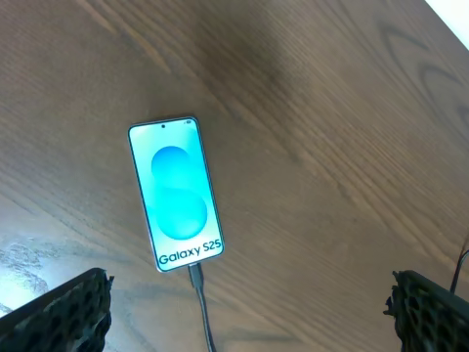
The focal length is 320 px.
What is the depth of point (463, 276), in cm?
50.3
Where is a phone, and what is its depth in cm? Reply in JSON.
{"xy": [166, 143], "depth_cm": 31.2}
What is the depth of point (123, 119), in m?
0.30
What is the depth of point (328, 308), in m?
0.39
